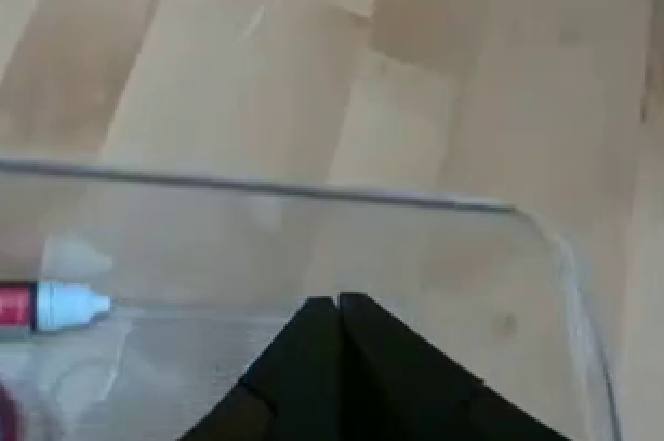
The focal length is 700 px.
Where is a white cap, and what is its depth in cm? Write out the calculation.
Position in the image: (70, 305)
Endpoints: (37, 305), (111, 305)
Apparent span = 111 - 37 = 74 px
True span: about 2.6 cm
Distance from the camera = focal length * true span / apparent span = 700 * 2.6 / 74 = 24.6 cm
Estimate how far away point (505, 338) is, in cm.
29.7
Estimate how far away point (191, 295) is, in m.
0.277
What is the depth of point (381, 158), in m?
0.311
